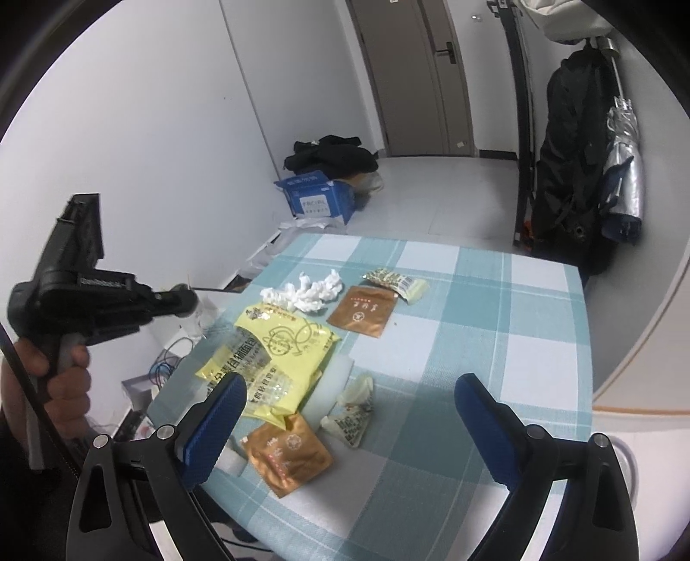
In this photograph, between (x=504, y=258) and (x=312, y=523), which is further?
(x=504, y=258)

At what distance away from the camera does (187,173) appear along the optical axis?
80.0 cm

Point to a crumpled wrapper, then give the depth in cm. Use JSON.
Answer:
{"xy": [354, 415], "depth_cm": 19.1}

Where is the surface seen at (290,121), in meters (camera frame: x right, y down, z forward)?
(-0.350, -1.003, 1.229)

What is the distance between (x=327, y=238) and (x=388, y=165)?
6.449 feet

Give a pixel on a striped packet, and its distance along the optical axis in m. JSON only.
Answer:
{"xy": [397, 282], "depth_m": 0.287}

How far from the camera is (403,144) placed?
84.64 inches

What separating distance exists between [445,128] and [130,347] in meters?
2.582

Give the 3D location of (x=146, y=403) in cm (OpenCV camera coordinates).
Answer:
(-65.3, 33.0, 60.8)

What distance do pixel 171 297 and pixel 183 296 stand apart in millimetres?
12

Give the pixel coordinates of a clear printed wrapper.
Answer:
[266, 388]

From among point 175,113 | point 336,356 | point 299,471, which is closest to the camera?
point 299,471

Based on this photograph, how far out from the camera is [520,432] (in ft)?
0.206

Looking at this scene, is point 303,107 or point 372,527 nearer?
point 372,527

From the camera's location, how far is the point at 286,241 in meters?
1.110

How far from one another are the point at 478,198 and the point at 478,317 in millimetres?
1354

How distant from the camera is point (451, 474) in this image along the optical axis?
0.151m

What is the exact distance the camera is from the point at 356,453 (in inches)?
7.18

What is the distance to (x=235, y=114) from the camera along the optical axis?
2.962 ft

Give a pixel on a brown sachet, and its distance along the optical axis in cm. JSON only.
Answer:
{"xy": [362, 311], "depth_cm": 28.6}

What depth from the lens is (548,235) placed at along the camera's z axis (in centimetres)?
36.4
